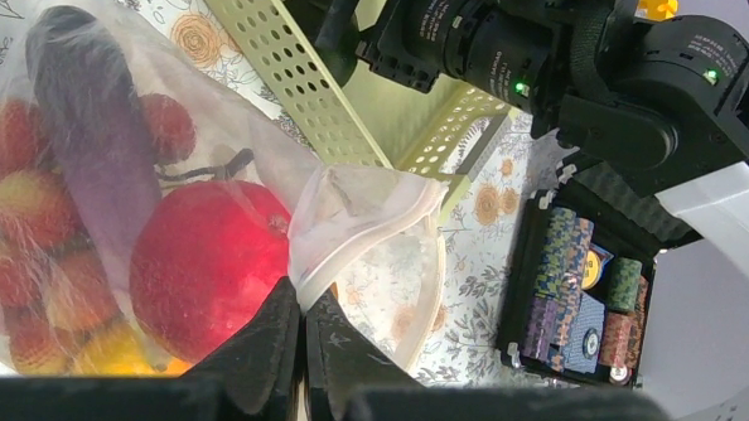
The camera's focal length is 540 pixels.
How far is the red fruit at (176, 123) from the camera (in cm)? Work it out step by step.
Actual span ≈ 1.7 cm
Endpoints: (151, 131), (191, 120)
Apparent span = sqrt((191 - 151)^2 + (131 - 120)^2) = 41 px
Depth = focal length * actual span / apparent span = 540 * 1.7 / 41 = 22.4 cm
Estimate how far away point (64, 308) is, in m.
0.240
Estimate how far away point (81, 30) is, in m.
0.252
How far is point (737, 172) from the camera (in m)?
0.255
